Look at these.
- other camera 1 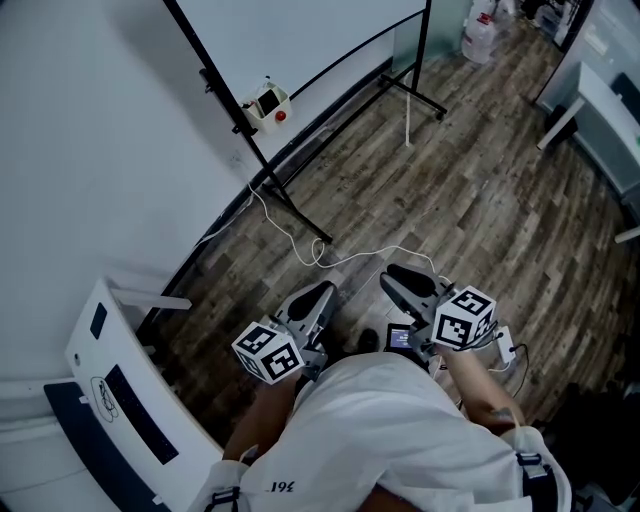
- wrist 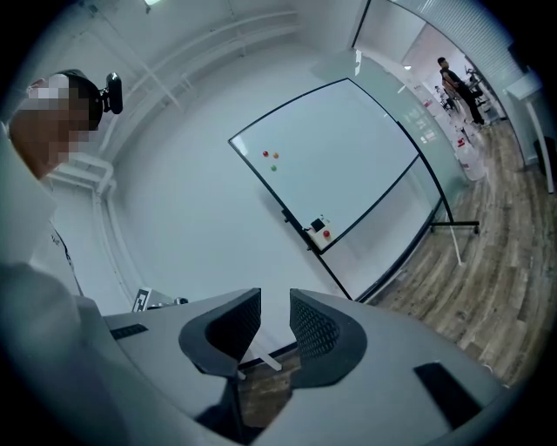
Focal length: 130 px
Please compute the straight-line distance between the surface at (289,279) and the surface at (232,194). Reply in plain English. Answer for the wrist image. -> ~87.9 centimetres
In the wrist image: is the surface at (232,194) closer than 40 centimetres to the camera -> nope
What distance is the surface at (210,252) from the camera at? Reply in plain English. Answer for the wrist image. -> Estimated at 109.6 centimetres.
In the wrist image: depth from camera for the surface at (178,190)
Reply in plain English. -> It's 111.5 centimetres away.
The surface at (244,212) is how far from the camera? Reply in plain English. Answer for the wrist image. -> Looks like 109.0 centimetres.
